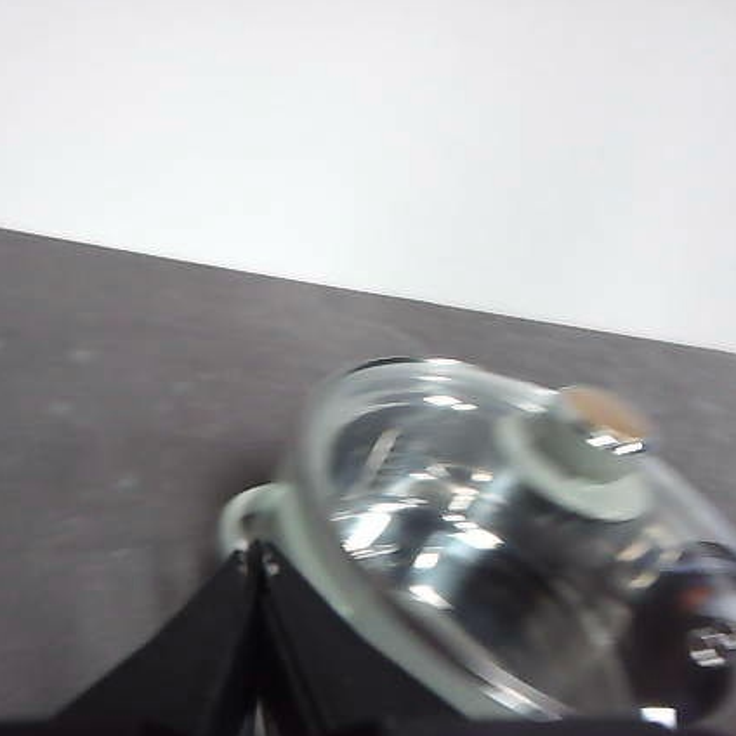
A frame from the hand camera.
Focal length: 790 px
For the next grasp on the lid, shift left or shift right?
right
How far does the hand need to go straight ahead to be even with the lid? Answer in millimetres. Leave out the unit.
240
